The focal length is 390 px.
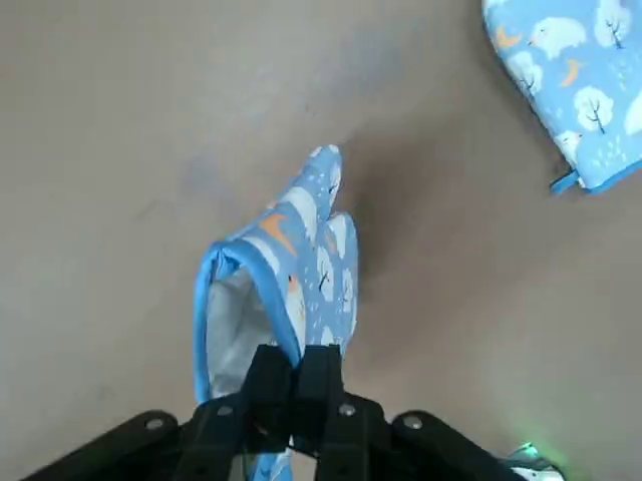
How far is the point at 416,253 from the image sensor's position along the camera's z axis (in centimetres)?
47.9

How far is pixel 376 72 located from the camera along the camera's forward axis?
402 mm

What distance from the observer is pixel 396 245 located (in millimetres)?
475

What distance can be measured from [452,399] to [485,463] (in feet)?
1.751

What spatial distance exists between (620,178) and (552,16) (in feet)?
0.629

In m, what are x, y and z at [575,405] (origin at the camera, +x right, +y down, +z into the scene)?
(0.372, 0.239, 0.570)

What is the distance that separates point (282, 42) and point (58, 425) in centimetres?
63.3

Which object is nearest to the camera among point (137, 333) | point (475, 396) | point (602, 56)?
point (602, 56)

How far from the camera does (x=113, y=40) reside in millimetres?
391

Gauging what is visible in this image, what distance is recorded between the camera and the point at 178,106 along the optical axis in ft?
1.361

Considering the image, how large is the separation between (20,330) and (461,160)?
24.06 inches

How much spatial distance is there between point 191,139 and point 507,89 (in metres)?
0.345

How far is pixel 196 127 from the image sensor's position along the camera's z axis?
16.66 inches

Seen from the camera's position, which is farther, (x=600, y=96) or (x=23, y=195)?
(x=23, y=195)

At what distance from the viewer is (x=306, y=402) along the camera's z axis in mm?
111

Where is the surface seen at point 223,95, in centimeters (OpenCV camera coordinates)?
(-10.7, -15.9, 41.1)

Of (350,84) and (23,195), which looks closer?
(350,84)

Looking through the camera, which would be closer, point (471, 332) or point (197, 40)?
point (197, 40)

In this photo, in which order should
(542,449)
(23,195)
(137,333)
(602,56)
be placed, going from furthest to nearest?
(542,449)
(137,333)
(23,195)
(602,56)

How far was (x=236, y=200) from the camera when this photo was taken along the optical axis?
45.4 centimetres

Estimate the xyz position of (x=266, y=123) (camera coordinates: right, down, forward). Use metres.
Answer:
(-0.063, -0.132, 0.421)

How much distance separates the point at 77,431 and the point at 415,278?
0.561 m

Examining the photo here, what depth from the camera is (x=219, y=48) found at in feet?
1.293
